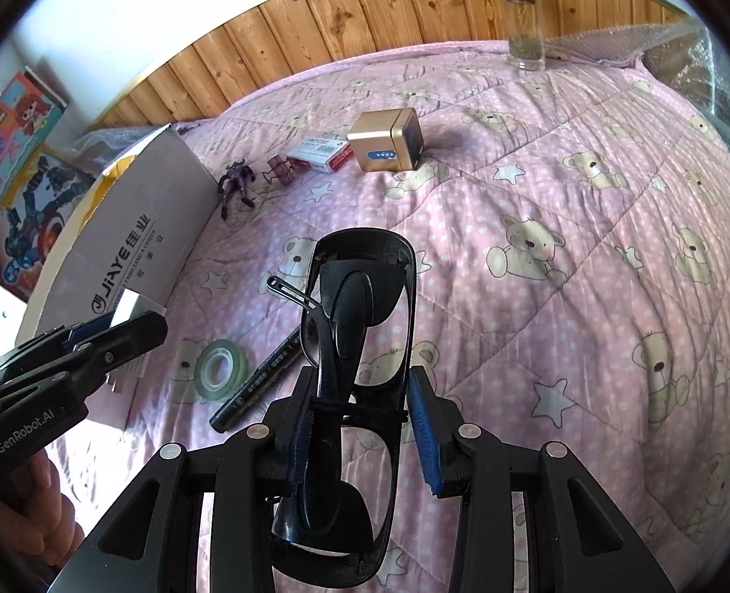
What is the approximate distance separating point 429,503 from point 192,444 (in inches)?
6.75

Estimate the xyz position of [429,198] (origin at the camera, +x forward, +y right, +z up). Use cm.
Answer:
(22.1, 5.1, 7.7)

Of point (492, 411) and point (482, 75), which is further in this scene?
point (482, 75)

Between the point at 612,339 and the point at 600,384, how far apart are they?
1.17 inches

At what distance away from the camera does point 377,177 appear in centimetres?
25.2

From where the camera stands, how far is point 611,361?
0.126 m

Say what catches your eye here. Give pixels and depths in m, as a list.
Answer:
- adapter [132, 311]: 0.119 m
- box [137, 229]: 0.218 m

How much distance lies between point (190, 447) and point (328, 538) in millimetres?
156

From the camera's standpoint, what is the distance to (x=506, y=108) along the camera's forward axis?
264 millimetres

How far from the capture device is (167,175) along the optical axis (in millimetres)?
243

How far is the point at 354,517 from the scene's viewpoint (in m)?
0.088

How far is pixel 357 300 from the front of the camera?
0.371 ft

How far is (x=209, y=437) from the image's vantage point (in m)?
0.177

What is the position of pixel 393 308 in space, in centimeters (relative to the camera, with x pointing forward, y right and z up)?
(11.8, 1.1, -0.5)

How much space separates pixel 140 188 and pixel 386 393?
0.934ft

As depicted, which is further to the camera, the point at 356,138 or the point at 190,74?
the point at 190,74

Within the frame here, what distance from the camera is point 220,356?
8.02 inches
